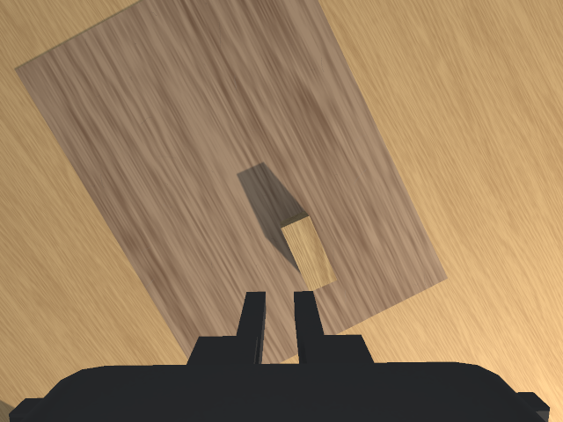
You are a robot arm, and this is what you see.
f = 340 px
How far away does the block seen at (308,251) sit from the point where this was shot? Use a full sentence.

The distance between the camera and the block seen at (308,251) comes out to 35 cm.

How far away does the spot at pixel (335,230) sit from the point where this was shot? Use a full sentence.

The distance between the camera and the spot at pixel (335,230) comes out to 39 cm.

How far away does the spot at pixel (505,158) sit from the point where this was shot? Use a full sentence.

The distance between the camera and the spot at pixel (505,158) comes out to 38 cm.

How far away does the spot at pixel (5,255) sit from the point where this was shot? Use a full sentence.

The distance between the camera and the spot at pixel (5,255) comes out to 38 cm.

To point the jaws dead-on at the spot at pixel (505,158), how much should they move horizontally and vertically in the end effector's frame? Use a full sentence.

You point straight at the spot at pixel (505,158) after moving 26 cm right and 6 cm up.

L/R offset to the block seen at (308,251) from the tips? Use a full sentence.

The side offset from the fingertips to the block seen at (308,251) works out to 3 cm right.

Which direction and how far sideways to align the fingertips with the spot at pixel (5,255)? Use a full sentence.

To line the gripper up with the spot at pixel (5,255), it needs to move 31 cm left.

